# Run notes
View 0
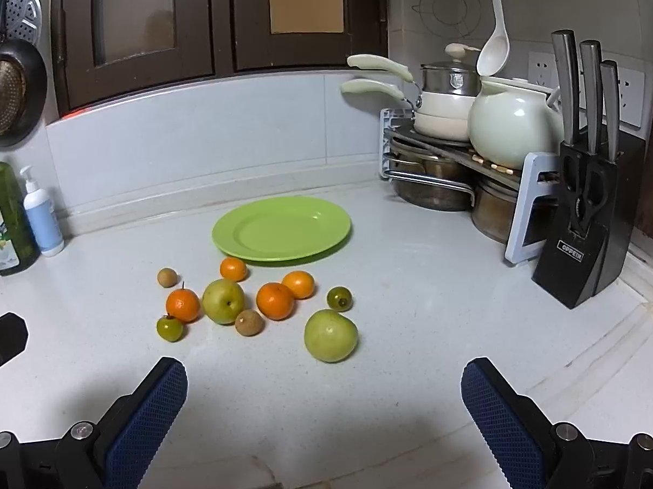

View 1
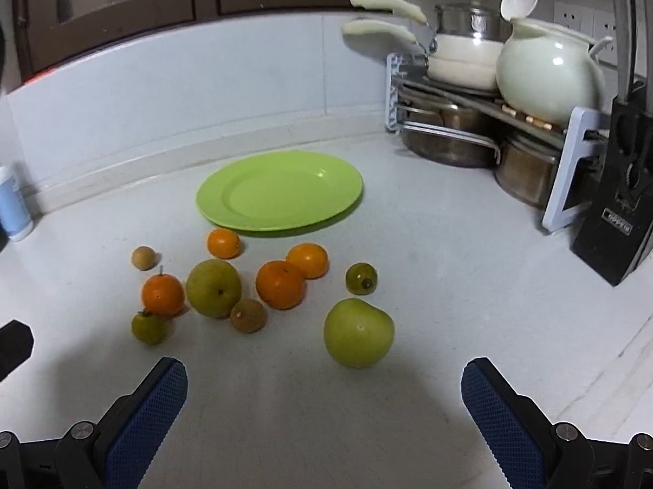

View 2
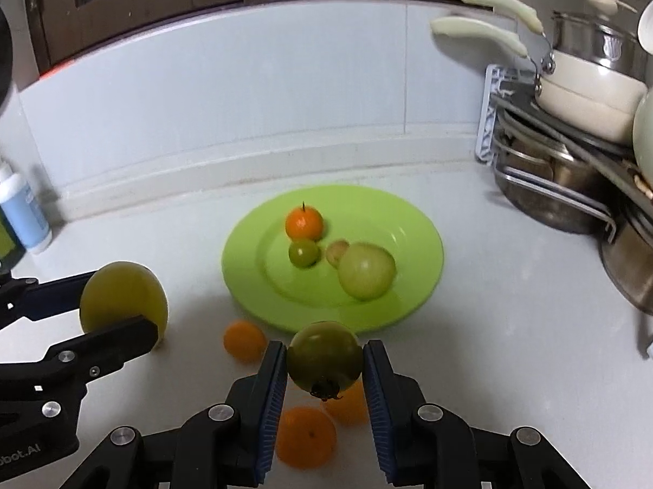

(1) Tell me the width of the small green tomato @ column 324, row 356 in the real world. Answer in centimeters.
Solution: 2.7 cm.
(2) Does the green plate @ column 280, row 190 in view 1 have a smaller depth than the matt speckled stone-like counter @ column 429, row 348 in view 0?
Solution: Nope.
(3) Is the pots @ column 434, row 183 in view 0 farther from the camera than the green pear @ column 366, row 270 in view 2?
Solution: Yep.
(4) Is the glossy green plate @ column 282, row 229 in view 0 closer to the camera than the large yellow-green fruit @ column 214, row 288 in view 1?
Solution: Nope.
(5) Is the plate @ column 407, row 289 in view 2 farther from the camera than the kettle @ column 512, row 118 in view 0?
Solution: Nope.
